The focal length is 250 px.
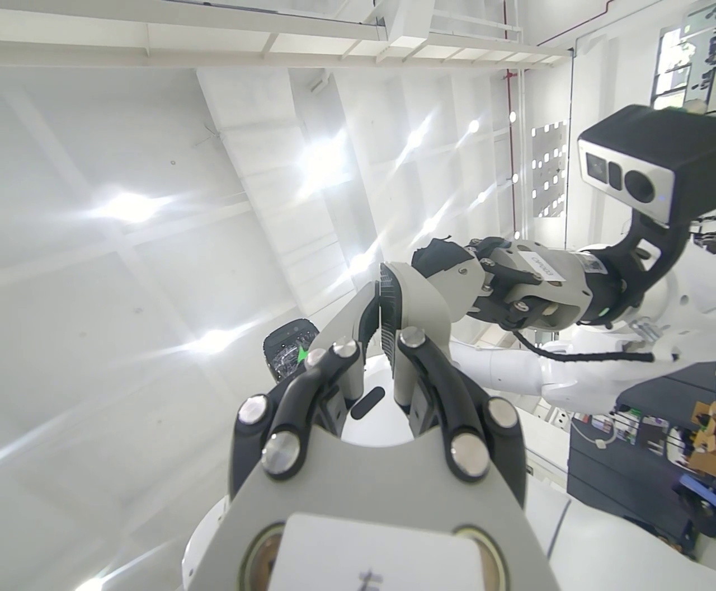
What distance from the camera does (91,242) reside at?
1.91m

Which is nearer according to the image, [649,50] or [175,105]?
[175,105]

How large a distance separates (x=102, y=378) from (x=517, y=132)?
742.3 cm

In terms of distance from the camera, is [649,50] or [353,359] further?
[649,50]

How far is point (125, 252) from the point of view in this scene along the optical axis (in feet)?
6.74

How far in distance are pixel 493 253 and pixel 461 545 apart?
7.80 inches

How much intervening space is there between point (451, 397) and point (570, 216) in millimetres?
7314

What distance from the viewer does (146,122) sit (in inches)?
83.73

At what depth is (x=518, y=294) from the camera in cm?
19.2

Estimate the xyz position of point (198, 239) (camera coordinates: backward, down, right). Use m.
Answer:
(-2.395, -0.351, -1.747)

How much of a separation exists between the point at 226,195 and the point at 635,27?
642.0 centimetres

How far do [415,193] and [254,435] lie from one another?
4292mm

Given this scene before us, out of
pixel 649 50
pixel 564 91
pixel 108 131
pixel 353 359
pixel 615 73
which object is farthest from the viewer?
pixel 564 91

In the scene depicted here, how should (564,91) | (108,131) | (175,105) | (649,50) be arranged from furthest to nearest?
1. (564,91)
2. (649,50)
3. (175,105)
4. (108,131)

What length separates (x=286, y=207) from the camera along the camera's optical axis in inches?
106.92

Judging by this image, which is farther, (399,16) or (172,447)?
(172,447)

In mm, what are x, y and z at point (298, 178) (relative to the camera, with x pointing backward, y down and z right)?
(-2757, -1088, -900)

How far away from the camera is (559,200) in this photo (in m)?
5.93

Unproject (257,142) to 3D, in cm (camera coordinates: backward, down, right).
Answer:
(-242.8, -130.7, -119.7)

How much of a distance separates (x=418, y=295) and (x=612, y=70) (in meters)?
6.69

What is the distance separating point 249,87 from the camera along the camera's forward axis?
229.9 cm

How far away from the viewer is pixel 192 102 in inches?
90.18

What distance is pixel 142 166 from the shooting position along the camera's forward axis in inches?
82.79
